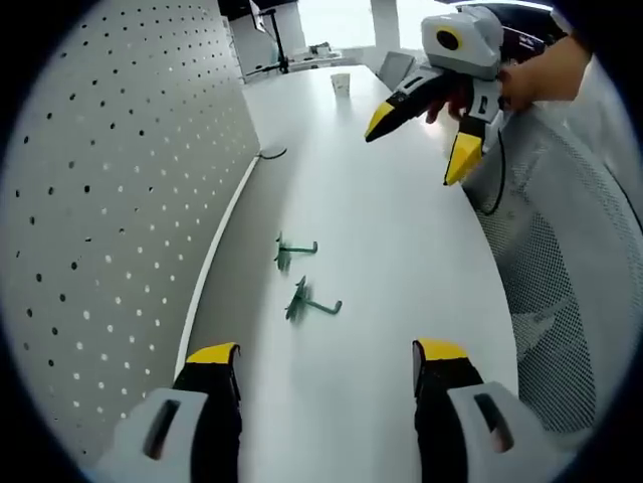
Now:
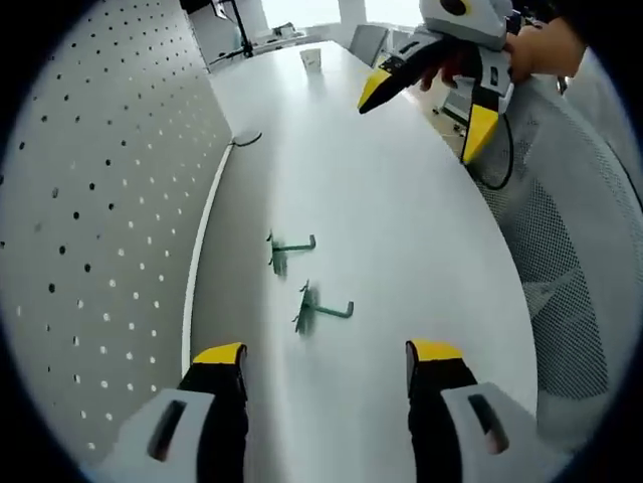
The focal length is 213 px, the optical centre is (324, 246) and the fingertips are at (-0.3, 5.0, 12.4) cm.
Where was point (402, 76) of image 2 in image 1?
[405, 109]
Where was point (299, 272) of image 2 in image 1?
[300, 271]
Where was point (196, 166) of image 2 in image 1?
[225, 170]
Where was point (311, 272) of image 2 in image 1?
[310, 272]
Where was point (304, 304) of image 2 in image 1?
[296, 296]
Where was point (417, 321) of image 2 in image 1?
[404, 326]
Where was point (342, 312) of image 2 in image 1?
[329, 308]
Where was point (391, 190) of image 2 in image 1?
[393, 209]
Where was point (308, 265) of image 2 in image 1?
[309, 266]
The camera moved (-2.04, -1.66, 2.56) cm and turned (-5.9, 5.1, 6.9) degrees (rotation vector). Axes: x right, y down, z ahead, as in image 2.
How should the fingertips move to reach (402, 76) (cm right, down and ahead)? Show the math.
In image 1: (405, 109)
Lens distortion: too large to triangulate
Depth ≈ 13.6 cm
Right of the camera ≈ 6.9 cm
Down from the camera ≈ -15.1 cm
From the fingertips = (right, down, depth) - fingertips = (6.9, -15.1, 13.6) - (-0.3, 5.0, 12.4) = (7.2, -20.1, 1.2) cm
Is that point where the fingertips would close? no
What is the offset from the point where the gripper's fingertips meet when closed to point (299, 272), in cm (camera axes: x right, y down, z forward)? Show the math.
In image 1: (300, 271)
Lens distortion: small
Without the rotation = (300, 271) rotated by (5.9, -5.1, -6.9) degrees = (283, 253)
Shift in y = 253 - 272 = -19 px
Pixels from centre = 253 - 246 = 7 px
Depth = (focal length * move down - pixels from centre * move ahead) / shift = (213 * (-1.66) - 7 * 2.56) / (-19) = (-353.58 - 17.92) / (-19) = -371.5 / (-19) = 19.6 cm
Right of the camera = (x - centre x) * depth / focal length = (299 - 324) * 19.6 / 213 = -2.3 cm
Down from the camera = (y - centre y) * depth / focal length = (272 - 246) * 19.6 / 213 = 2.4 cm
From the fingertips = (right, down, depth) - fingertips = (-2.3, 2.4, 19.6) - (-0.3, 5.0, 12.4) = (-2.0, -2.6, 7.2) cm
Is that point where the fingertips would close? no
